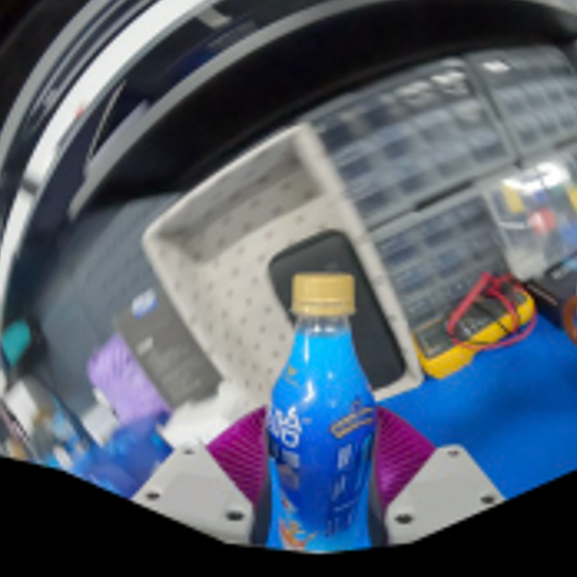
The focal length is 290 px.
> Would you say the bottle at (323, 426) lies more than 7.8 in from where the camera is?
No.
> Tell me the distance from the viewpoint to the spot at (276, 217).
The depth is 0.388 m.
